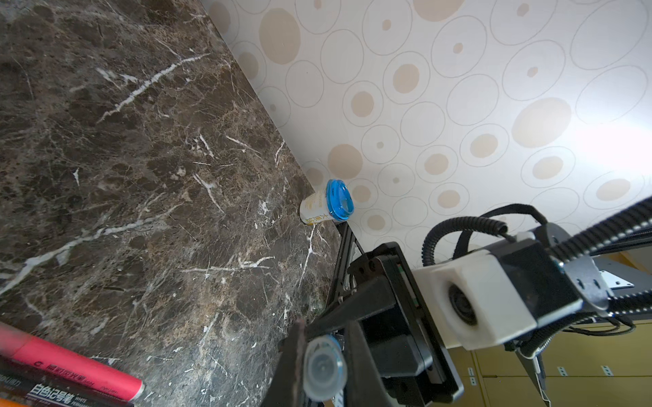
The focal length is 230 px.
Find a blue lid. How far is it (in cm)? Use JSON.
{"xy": [338, 197], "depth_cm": 50.7}
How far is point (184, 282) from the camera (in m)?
0.288
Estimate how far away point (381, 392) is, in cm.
5.9
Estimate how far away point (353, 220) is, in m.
0.780
